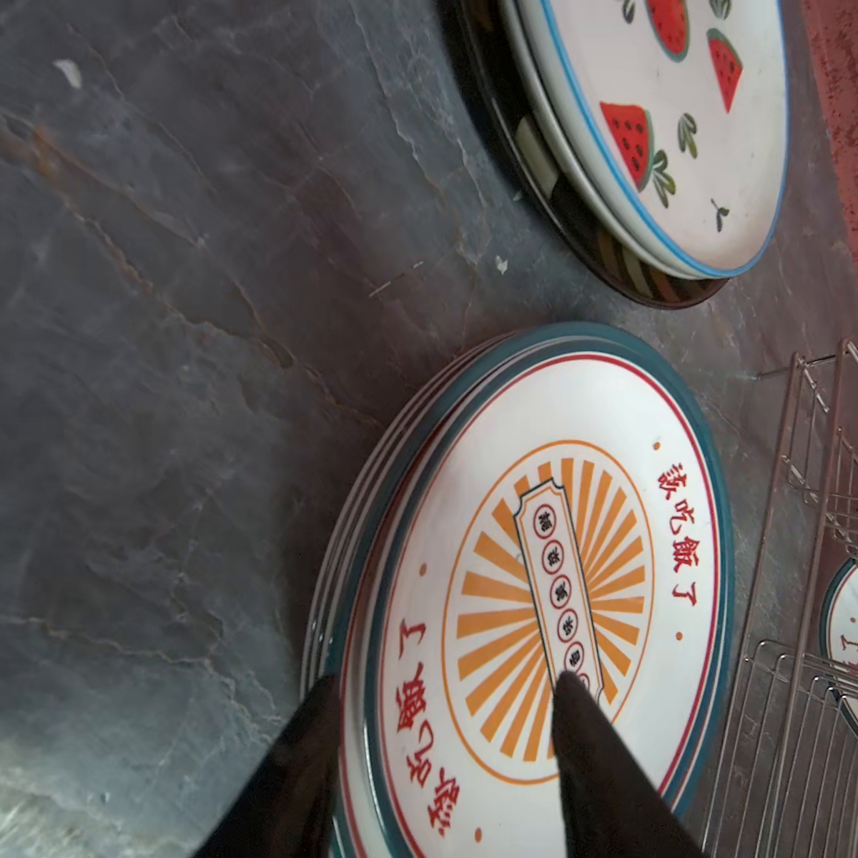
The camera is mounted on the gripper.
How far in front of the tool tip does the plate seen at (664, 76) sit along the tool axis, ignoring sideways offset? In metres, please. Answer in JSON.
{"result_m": 0.179}
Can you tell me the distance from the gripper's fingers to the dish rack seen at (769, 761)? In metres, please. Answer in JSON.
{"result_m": 0.371}
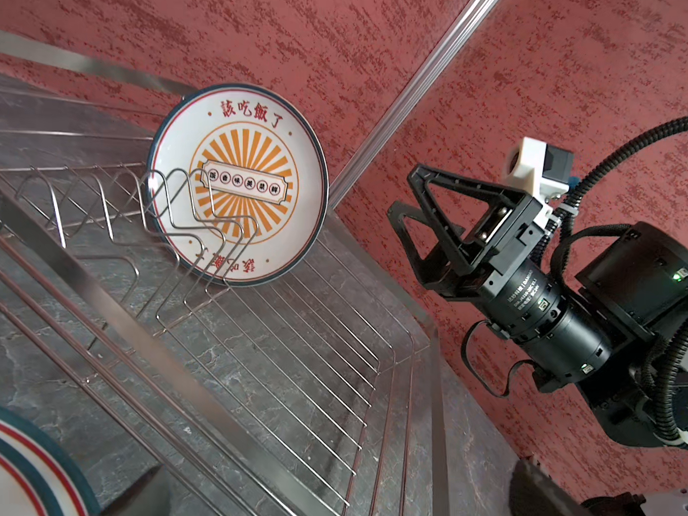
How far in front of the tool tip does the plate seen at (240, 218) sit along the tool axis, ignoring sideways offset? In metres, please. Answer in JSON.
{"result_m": 0.258}
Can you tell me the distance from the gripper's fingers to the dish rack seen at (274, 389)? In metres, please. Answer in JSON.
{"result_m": 0.255}
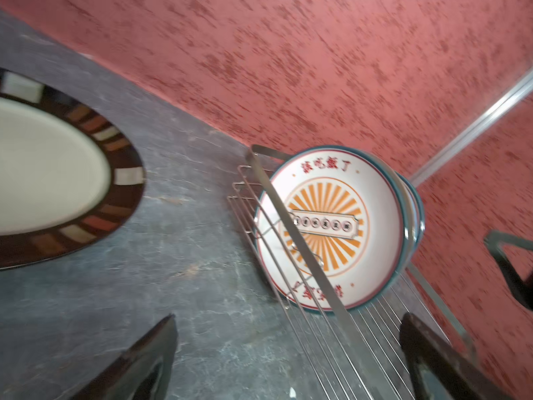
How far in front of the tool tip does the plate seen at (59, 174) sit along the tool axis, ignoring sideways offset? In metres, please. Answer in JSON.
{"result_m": 0.152}
